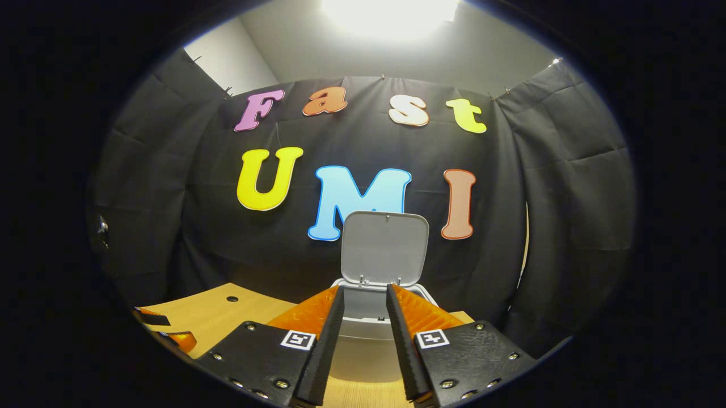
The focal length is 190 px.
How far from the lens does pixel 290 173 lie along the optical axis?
0.63 metres

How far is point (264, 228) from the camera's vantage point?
24.43 inches

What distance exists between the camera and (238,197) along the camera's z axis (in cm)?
61.8

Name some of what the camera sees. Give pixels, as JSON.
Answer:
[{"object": "bin", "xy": [366, 334]}]

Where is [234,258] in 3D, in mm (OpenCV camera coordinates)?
(-583, 245, 619)

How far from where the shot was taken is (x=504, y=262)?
1.922 feet

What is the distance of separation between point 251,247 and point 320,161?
48.8cm

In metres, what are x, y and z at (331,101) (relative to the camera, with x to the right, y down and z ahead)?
(-0.164, -0.590, 0.708)

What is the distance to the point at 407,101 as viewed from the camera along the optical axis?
2.307 feet

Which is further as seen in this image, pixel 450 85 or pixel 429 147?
pixel 450 85

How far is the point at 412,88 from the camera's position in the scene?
726 mm

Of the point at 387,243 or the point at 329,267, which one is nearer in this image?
the point at 387,243

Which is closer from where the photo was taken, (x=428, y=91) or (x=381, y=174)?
(x=381, y=174)

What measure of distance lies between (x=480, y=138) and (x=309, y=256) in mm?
928

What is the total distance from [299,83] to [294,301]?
126.0 cm

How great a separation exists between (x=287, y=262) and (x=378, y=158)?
560mm

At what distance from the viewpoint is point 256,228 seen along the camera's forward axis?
62.1 cm

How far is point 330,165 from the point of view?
62.9 centimetres
